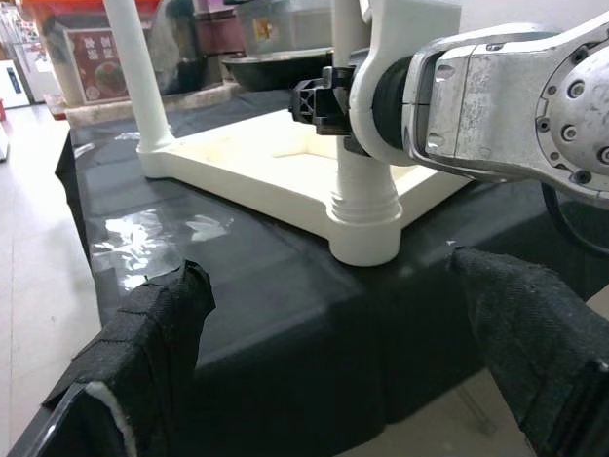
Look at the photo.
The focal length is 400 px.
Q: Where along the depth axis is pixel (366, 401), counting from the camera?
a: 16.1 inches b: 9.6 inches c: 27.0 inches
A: b
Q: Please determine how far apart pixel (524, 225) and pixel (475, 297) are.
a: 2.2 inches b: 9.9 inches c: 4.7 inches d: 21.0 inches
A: b
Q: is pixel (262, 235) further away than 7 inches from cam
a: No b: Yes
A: b
